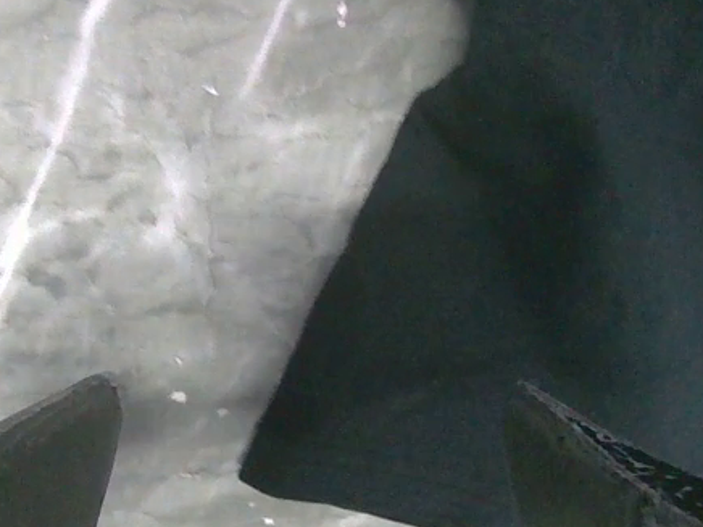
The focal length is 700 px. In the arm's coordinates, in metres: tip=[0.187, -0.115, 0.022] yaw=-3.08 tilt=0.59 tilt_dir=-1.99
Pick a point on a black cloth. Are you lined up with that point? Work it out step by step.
Black cloth: pixel (686, 228)
Spot straight below the gripper: (289, 360)
Gap right in the picture ≈ 0.102 m
Gap up in the picture ≈ 0.027 m
Picture right, in the arm's axes = (cos(yaw), sin(yaw)) = (cos(-3.08), sin(-3.08)) = (-0.998, -0.062)
Picture up, in the arm's axes = (-sin(yaw), cos(yaw)) = (0.062, -0.998)
Move = gap right × picture right + gap up × picture up = 0.102 × (-0.998, -0.062) + 0.027 × (0.062, -0.998) = (-0.100, -0.033) m
New position = tip + move = (0.187, -0.115) + (-0.100, -0.033) = (0.087, -0.148) m
Distance to move = √((-0.100)² + (-0.033)²) = 0.105 m
Lined up (within 0.02 m)? 0.105 ≥ 0.02, so no
